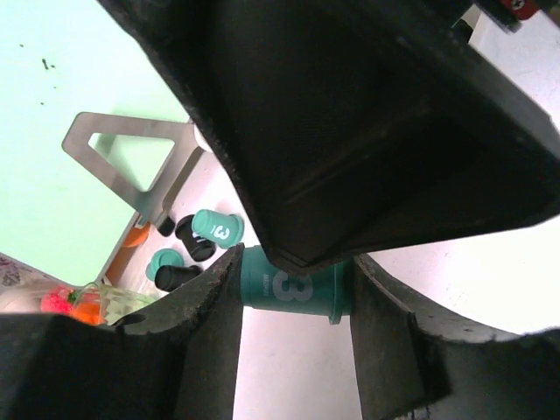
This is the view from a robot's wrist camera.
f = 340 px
### Estimate the physical length of the green cup at column 222, row 229 from the picture. In cm, please.
4.9 centimetres

### From the camera, how far is the green cup at column 222, row 229? In cm, please.
32.4 centimetres

### For a two-finger grasp, how wide is the green cup at column 222, row 229? In cm, please.
2.7 centimetres

